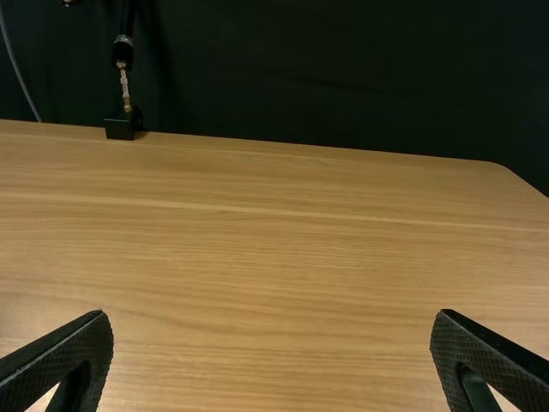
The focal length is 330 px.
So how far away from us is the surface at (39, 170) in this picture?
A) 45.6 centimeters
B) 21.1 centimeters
A)
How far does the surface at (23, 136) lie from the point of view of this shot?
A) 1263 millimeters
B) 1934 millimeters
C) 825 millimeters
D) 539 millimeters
D)
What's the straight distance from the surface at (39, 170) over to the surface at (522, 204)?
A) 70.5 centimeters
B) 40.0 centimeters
A)
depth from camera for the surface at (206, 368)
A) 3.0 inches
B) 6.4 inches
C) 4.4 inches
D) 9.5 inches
D)
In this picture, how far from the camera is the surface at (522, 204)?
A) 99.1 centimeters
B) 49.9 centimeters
B)
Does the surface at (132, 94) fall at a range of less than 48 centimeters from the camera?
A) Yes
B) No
B)
